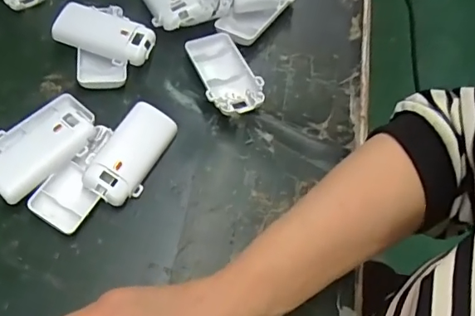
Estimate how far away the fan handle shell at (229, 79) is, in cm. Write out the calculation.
Endpoints: (210, 34), (246, 113)
Real size: about 7.9 cm
Apparent size = sqrt((246 - 210)^2 + (113 - 34)^2) = 87 px
Focal length: about 490 px
Distance = focal length * real size / apparent size = 490 * 7.9 / 87 = 44.5 cm
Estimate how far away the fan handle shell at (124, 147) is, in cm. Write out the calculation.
Endpoints: (160, 110), (101, 198)
Real size: about 8.8 cm
Apparent size = sqrt((160 - 101)^2 + (198 - 110)^2) = 106 px
Distance = focal length * real size / apparent size = 490 * 8.8 / 106 = 40.7 cm
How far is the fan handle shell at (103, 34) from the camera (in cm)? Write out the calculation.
Endpoints: (56, 18), (152, 49)
Real size: about 9.6 cm
Apparent size = sqrt((152 - 56)^2 + (49 - 18)^2) = 101 px
Distance = focal length * real size / apparent size = 490 * 9.6 / 101 = 46.6 cm
